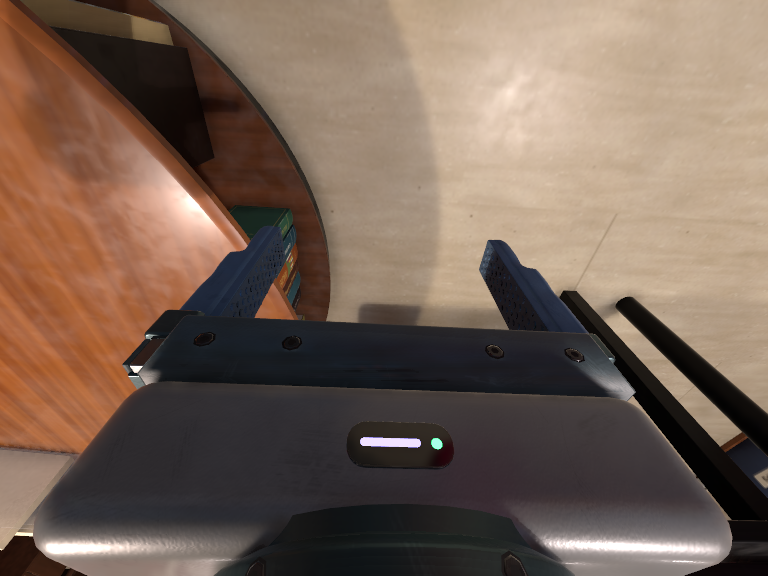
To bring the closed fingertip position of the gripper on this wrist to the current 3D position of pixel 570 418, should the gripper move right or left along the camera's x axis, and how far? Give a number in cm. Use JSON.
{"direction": "right", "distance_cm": 3.7}

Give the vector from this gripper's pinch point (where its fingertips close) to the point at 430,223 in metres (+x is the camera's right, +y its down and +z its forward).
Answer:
(0.140, -0.174, 0.720)

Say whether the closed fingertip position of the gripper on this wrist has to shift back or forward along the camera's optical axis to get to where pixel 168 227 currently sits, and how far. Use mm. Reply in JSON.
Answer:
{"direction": "forward", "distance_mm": 188}

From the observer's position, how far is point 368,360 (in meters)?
0.07

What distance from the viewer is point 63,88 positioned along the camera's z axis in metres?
0.27

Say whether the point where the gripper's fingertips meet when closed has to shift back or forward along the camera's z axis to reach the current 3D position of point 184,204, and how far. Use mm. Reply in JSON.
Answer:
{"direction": "forward", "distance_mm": 172}

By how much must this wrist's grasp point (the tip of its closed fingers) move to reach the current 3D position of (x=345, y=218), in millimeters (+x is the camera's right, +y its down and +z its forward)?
(-116, -186, 709)

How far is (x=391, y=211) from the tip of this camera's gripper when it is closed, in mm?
727

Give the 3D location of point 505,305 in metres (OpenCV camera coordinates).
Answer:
(0.056, 0.008, 0.134)

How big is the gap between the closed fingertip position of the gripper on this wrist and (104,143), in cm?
34.0

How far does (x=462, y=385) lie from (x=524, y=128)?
86.3cm

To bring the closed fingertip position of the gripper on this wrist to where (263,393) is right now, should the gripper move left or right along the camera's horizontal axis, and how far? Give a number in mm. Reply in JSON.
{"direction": "left", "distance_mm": 25}

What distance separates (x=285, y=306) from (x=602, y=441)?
419 millimetres

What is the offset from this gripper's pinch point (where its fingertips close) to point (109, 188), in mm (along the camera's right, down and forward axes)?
(-305, -89, 161)

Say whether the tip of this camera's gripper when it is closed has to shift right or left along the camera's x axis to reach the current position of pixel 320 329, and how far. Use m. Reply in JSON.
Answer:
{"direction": "left", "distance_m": 0.017}

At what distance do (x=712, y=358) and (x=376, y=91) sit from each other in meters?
1.72

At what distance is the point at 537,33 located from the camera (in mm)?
630

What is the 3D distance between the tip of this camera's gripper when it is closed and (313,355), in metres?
0.10

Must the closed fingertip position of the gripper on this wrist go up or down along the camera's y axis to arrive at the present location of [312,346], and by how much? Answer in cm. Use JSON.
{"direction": "down", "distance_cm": 3.6}

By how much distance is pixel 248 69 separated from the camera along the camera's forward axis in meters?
0.66
